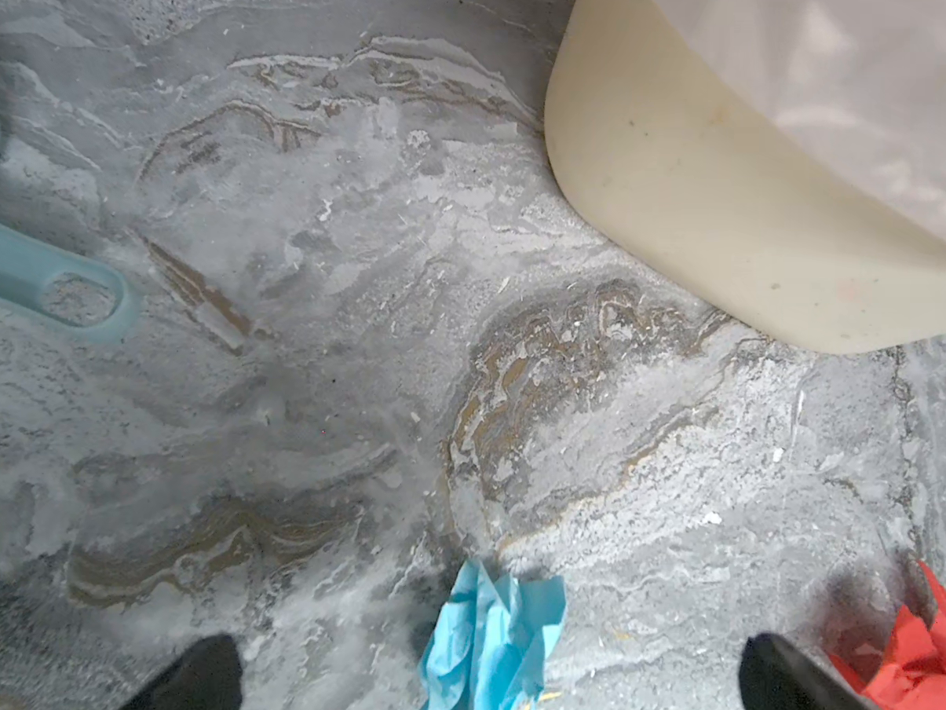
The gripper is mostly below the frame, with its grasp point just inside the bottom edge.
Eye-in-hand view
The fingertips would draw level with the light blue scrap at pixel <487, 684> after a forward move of 1.7 in.
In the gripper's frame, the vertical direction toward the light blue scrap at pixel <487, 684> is down.
